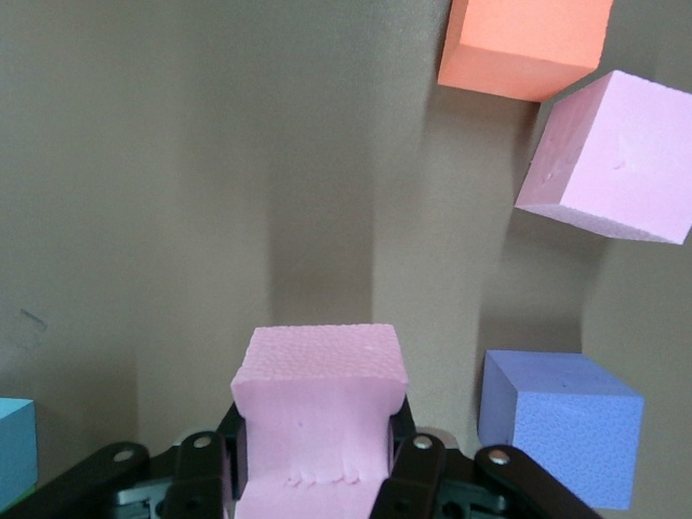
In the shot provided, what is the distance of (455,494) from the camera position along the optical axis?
10.5cm

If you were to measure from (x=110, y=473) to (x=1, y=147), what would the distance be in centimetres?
25.5

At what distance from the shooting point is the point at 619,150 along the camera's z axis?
0.186 metres

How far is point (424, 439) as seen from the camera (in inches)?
4.62

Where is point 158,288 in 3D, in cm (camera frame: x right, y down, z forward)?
(-12.2, 1.5, 26.6)

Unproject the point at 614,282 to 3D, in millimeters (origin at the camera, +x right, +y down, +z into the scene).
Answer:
(161, 11, 253)

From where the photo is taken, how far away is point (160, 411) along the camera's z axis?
0.910ft

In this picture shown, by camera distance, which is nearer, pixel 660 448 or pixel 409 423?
pixel 409 423

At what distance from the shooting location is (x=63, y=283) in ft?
0.880

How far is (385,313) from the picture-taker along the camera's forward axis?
0.262 metres

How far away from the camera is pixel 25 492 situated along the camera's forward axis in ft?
0.931

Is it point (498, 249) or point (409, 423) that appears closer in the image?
point (409, 423)

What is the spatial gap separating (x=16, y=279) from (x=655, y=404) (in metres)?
0.417

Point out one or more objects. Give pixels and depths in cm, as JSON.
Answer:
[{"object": "pink block", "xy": [317, 415], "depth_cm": 13.0}]

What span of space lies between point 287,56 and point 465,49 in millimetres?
108

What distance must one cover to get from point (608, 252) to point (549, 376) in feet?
0.287

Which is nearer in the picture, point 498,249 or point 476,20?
point 476,20

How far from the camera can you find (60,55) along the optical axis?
0.818 ft
